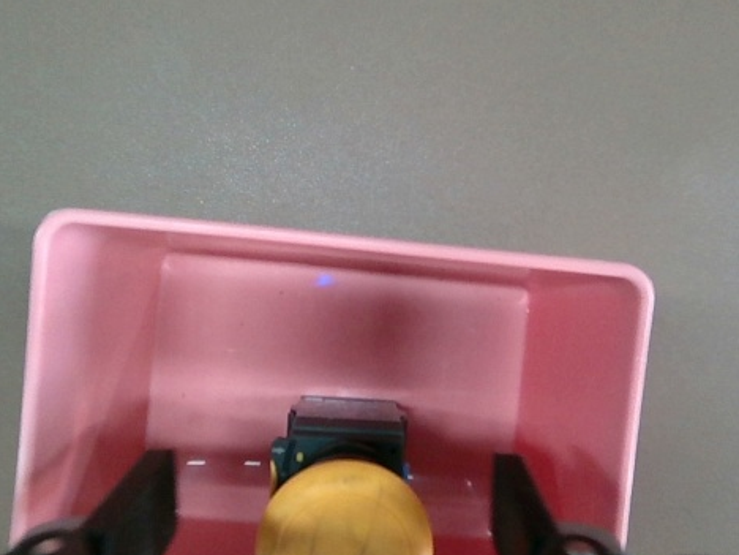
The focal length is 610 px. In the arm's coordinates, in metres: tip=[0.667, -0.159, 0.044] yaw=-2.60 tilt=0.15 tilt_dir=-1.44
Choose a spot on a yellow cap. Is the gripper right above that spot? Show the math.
Yellow cap: at (346, 533)
Where the gripper would land: (339, 475)
Error right in the image ≈ 0.002 m
Error up in the image ≈ -0.001 m
Image right, in the arm's axes = (cos(yaw), sin(yaw)) = (cos(-2.60), sin(-2.60)) = (-0.857, -0.516)
Image up, in the arm's axes = (-sin(yaw), cos(yaw)) = (0.516, -0.857)
Move = error right × image right + error up × image up = 0.002 × (-0.857, -0.516) + (-0.001) × (0.516, -0.857) = (-0.002, 0.000) m
Goal = tip + move = (0.667, -0.159) + (-0.002, 0.000) = (0.665, -0.159) m
Distance to move = √((-0.002)² + 0.000²) = 0.002 m
Lined up (within 0.02 m)? 0.002 < 0.02, so yes
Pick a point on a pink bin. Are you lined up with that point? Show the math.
Pink bin: at (180, 336)
Where the gripper would land: (339, 475)
Error right in the image ≈ -0.054 m
Error up in the image ≈ 0.032 m
Image right, in the arm's axes = (cos(yaw), sin(yaw)) = (cos(-2.60), sin(-2.60)) = (-0.857, -0.516)
Image up, in the arm's axes = (-sin(yaw), cos(yaw)) = (0.516, -0.857)
Move = error right × image right + error up × image up = -0.054 × (-0.857, -0.516) + 0.032 × (0.516, -0.857) = (0.063, 0.000) m
Goal = tip + move = (0.667, -0.159) + (0.063, 0.000) = (0.730, -0.159) m
Distance to move = √(0.063² + 0.000²) = 0.063 m
Lined up (within 0.02 m)? 0.063 ≥ 0.02, so no
